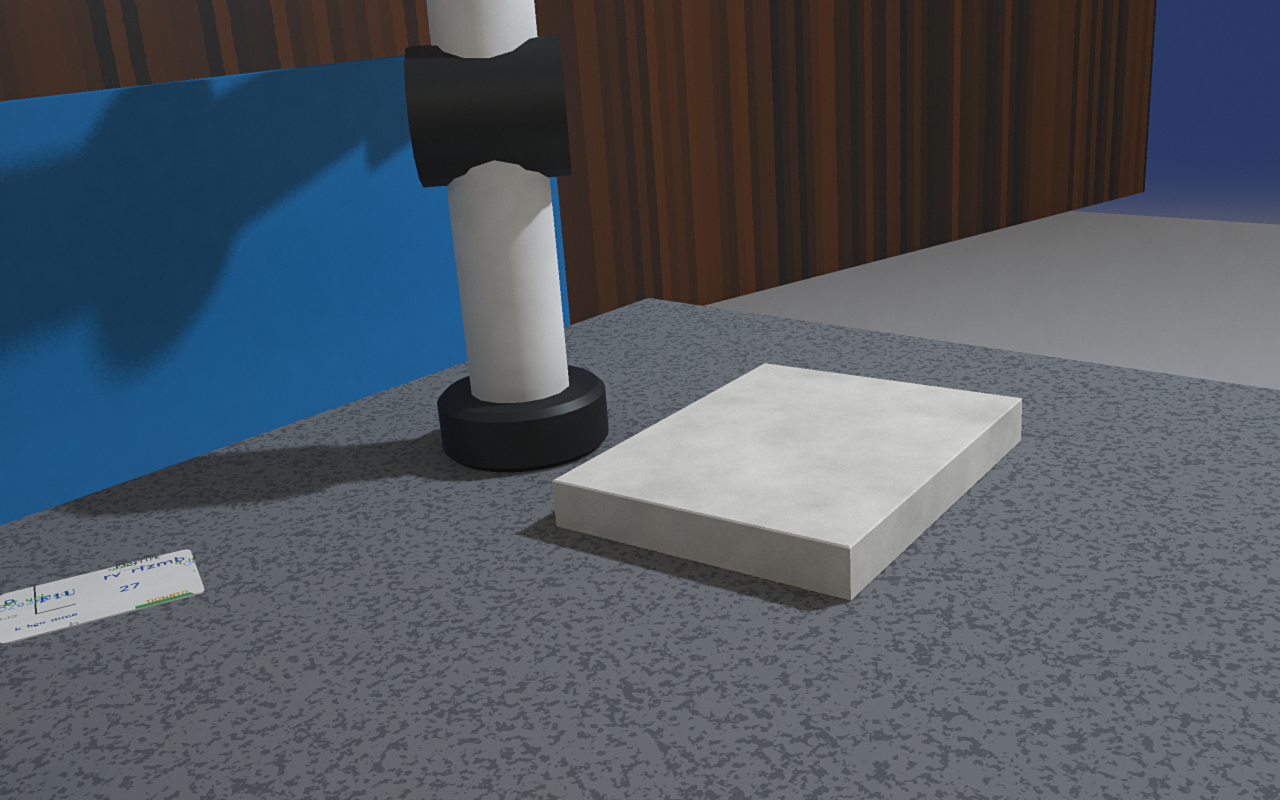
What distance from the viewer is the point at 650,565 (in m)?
0.556

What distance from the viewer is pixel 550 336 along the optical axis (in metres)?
0.678

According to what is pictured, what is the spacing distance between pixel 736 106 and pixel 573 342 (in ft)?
9.613

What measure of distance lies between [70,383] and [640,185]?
2867 mm

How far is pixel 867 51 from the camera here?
396.0cm

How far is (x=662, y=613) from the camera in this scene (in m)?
0.513

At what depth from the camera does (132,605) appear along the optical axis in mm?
553

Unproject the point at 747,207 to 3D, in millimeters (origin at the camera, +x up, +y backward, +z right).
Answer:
(602, -3813, 336)

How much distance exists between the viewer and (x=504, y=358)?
67.2 centimetres

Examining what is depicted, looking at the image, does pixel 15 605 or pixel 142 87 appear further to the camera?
pixel 142 87

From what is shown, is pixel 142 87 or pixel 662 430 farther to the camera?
pixel 142 87

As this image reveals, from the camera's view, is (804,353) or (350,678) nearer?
(350,678)

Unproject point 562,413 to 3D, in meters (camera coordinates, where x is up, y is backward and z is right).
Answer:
(-0.007, -0.668, -0.042)

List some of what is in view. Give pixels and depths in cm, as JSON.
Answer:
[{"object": "box", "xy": [793, 475], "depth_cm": 57.8}]

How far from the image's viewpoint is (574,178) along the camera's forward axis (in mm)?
3421

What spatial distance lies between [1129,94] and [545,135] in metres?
4.769

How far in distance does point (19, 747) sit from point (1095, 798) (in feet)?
1.243

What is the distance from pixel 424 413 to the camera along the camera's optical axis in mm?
782
